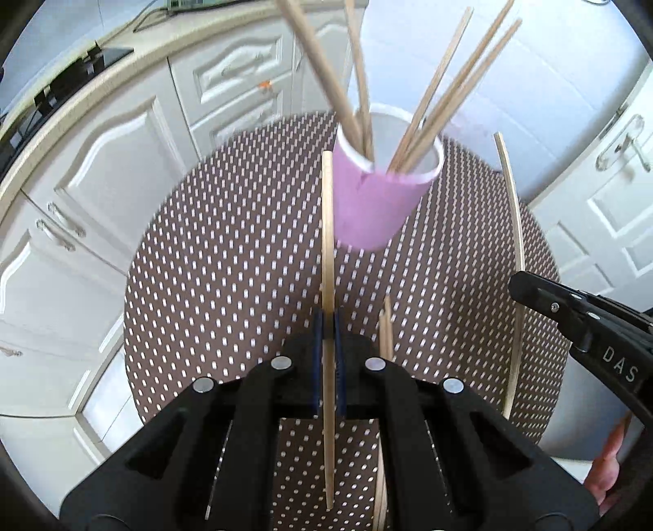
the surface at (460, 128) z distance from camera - 0.71 meters
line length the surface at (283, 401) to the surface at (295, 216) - 0.20 meters
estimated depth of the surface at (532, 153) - 0.69 meters
